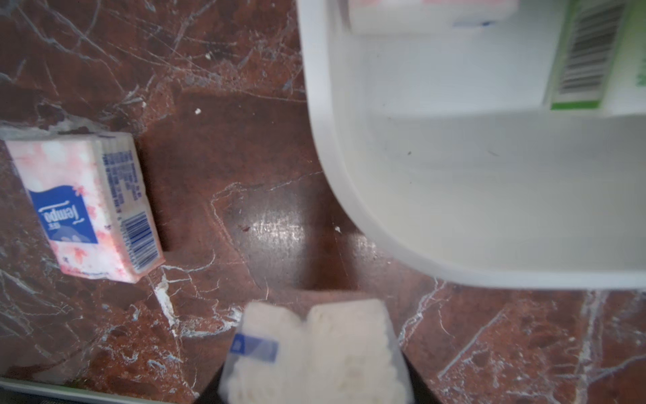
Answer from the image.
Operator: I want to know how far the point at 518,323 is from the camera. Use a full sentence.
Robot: The point at 518,323 is at a depth of 142 mm.
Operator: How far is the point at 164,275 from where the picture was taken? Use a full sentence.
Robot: The camera is separated from the point at 164,275 by 161 mm.
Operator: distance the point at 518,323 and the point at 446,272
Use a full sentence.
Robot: The point at 518,323 and the point at 446,272 sit about 131 mm from each other.
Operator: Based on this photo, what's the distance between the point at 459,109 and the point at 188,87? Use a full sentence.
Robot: The straight-line distance between the point at 459,109 and the point at 188,87 is 134 mm.
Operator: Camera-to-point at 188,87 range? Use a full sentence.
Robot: Along the camera's viewing axis, the point at 188,87 is 118 mm out.
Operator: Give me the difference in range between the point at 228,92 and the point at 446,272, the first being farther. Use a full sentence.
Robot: From the camera, the point at 228,92 is more distant than the point at 446,272 by 53 mm.
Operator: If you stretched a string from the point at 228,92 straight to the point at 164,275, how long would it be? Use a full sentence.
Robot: The real-world distance between the point at 228,92 and the point at 164,275 is approximately 127 mm.
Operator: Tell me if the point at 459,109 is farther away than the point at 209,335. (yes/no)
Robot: No
